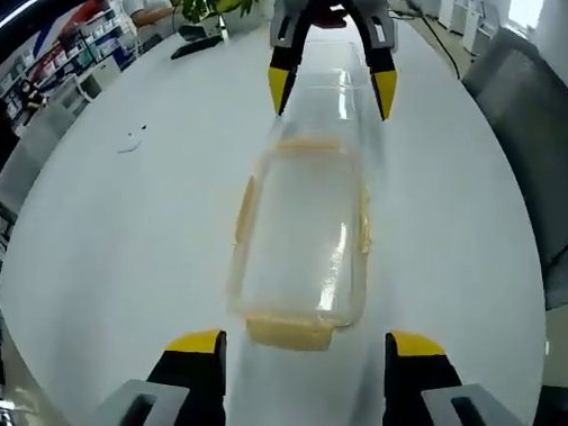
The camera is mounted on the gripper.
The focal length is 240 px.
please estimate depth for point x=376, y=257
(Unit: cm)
18.4 centimeters.
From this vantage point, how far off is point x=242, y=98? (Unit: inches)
13.5 inches.
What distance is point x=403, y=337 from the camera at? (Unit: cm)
8.9 centimeters.
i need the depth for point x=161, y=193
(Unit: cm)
26.4 centimeters.
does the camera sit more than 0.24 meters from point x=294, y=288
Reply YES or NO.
NO.
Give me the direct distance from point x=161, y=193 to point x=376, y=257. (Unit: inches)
9.8 inches.
